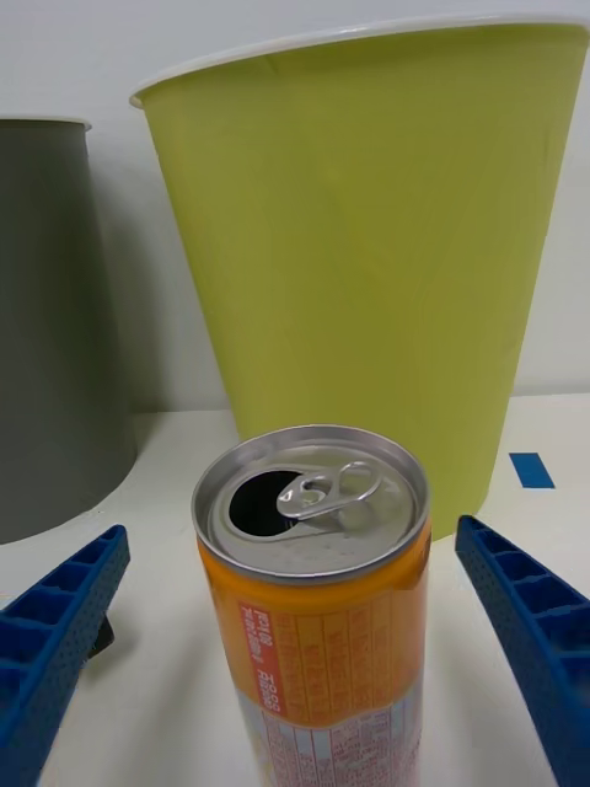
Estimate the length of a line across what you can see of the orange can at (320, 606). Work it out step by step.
Actual span ≈ 4.6 cm
Edge pixels: (214, 606), (425, 606)
Span in the image = 425 − 214 = 211 px
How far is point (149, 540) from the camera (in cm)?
29.1
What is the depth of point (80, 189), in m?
0.284
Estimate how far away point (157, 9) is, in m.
0.307
